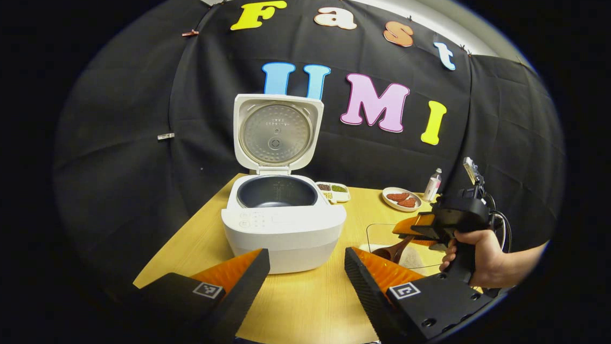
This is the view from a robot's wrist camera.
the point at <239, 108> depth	39.1 cm.
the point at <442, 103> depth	71.1 cm.
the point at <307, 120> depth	45.7 cm.
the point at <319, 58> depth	66.6 cm.
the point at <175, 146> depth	73.3 cm.
